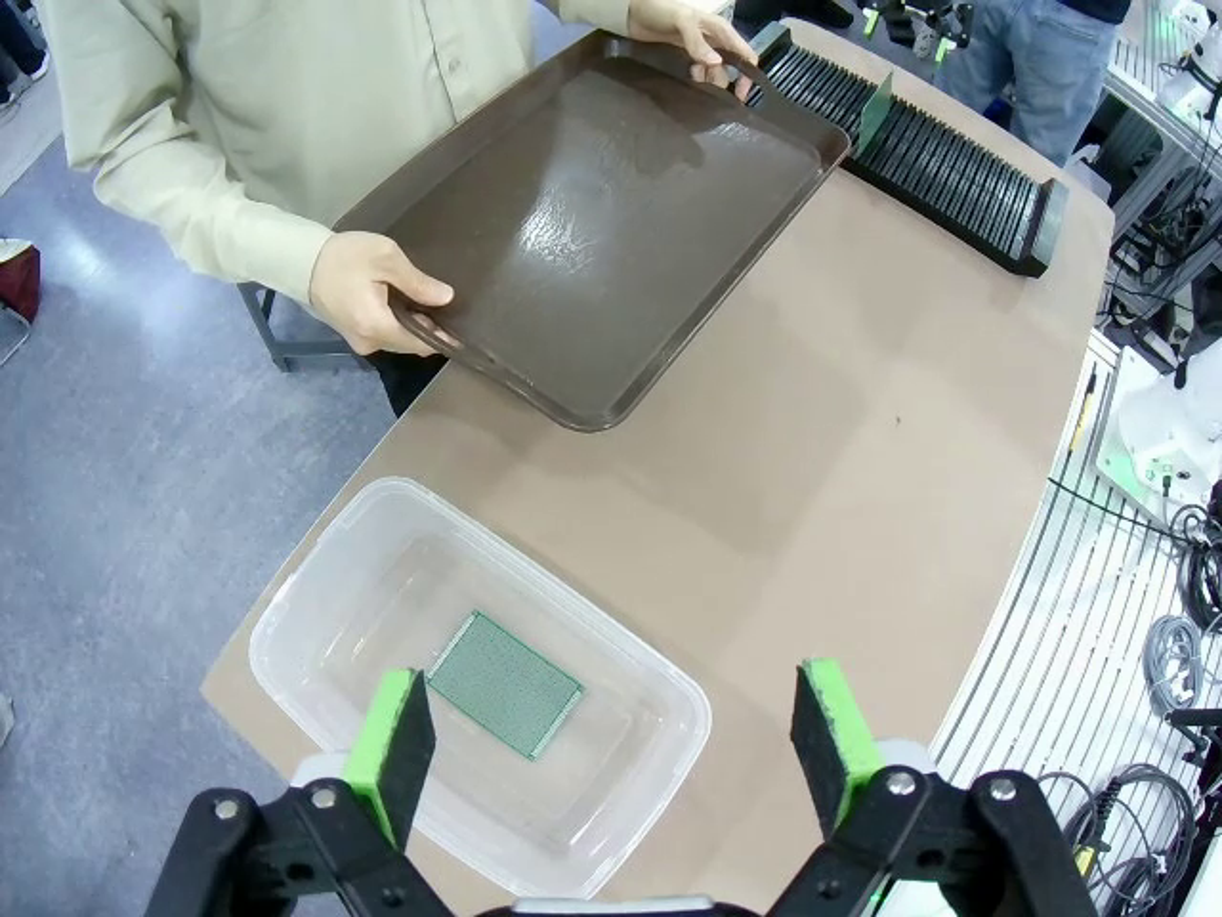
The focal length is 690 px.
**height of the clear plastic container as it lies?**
Approx. 98 mm

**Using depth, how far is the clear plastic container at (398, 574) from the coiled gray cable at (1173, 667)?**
Approx. 1006 mm

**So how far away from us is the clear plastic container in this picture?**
Approx. 597 mm

